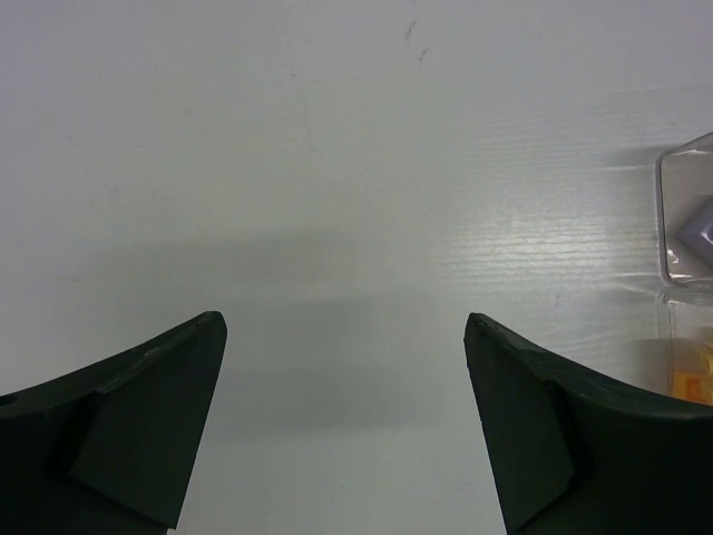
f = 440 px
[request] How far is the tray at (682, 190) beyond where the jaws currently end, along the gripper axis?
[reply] Around 104 mm
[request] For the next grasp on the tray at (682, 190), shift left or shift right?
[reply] Right
